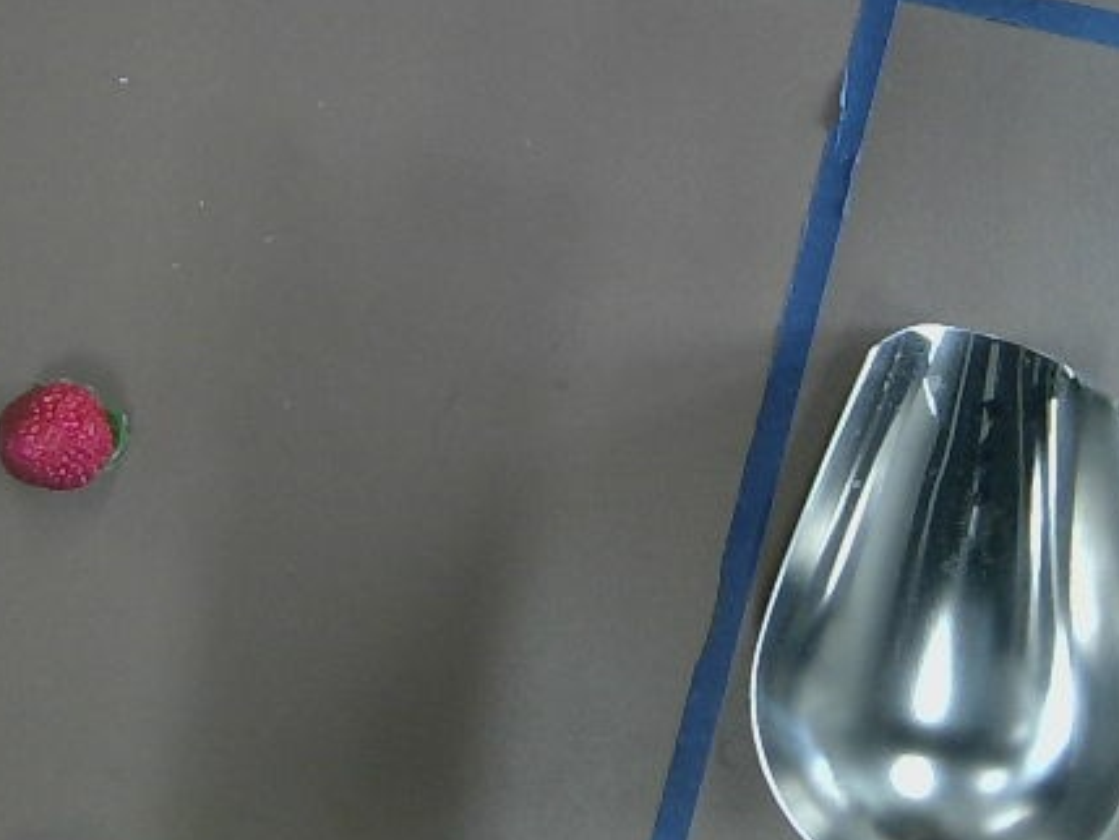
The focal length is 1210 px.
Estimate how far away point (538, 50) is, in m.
0.359
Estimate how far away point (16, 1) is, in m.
0.372
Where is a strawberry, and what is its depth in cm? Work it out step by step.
Pixel: (58, 436)
Endpoints: (2, 416), (120, 455)
Size in pixels = sqrt((120 - 2)^2 + (455 - 416)^2) = 124 px
Physical size: about 3.5 cm
Distance from the camera = focal length * physical size / size in pixels = 1210 * 3.5 / 124 = 34.2 cm
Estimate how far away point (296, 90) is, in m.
0.364
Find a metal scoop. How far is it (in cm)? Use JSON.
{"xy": [953, 650], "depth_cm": 32.7}
